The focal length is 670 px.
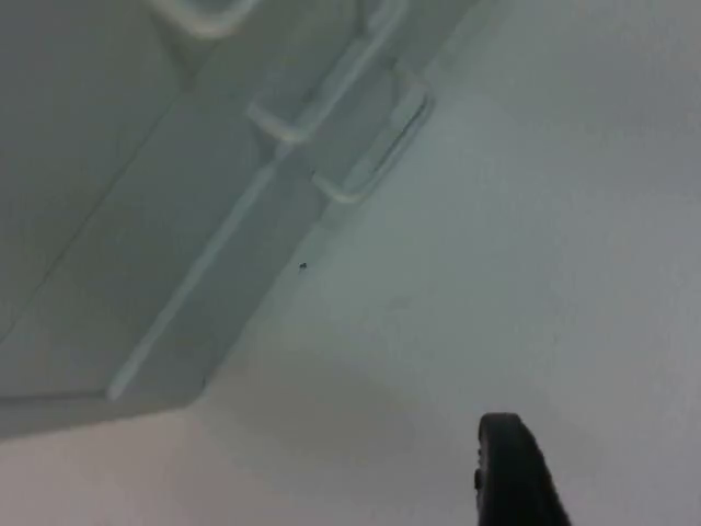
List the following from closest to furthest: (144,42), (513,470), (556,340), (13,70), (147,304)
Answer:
1. (513,470)
2. (13,70)
3. (144,42)
4. (147,304)
5. (556,340)

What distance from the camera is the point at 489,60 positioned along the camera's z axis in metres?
0.37

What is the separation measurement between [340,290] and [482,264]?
78 millimetres

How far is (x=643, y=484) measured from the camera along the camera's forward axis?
0.32m

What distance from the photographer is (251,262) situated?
32.2cm

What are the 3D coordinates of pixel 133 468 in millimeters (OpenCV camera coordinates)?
(-124, 108, 380)

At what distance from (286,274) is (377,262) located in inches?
2.04

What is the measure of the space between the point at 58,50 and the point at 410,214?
0.745 feet

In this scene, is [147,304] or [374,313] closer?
[147,304]

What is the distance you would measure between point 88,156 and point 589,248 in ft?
0.81

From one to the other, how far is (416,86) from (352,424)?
7.33 inches

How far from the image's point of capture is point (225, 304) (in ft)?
1.07

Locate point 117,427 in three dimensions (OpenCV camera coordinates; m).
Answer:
(-0.135, 0.087, 0.385)

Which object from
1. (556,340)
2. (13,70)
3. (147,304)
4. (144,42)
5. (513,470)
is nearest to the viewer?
(513,470)

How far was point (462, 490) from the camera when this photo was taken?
338 millimetres

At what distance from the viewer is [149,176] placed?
0.728 feet

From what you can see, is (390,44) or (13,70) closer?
(13,70)

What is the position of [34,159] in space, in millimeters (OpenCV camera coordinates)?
(-83, -30, 176)

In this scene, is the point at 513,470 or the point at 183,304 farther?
the point at 183,304

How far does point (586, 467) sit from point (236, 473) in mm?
181

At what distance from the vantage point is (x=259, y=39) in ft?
0.75

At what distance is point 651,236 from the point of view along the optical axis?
33.6 centimetres

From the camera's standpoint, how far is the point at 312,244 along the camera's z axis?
1.227 ft
